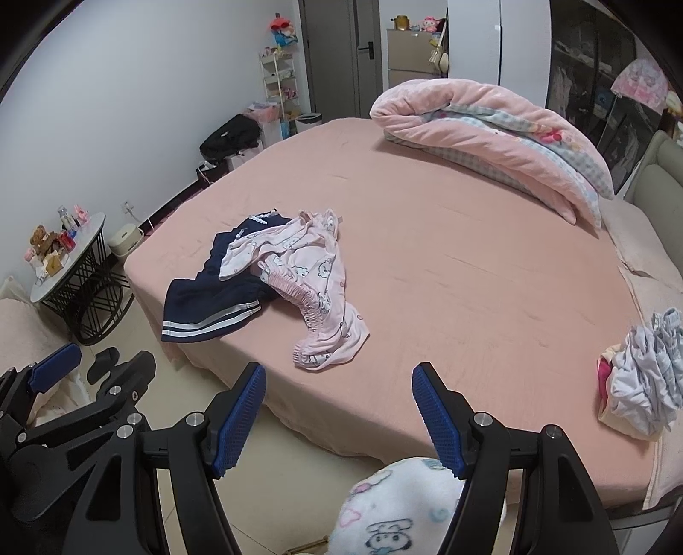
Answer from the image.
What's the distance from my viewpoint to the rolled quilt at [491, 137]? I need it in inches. About 23.5 inches.
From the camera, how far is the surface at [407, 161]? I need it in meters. About 0.801 meters.
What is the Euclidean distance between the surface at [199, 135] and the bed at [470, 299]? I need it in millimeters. About 2264 millimeters.
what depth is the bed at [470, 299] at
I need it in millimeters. About 430 millimeters.
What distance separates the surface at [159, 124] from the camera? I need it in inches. About 49.9 inches.
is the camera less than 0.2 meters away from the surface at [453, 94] No.
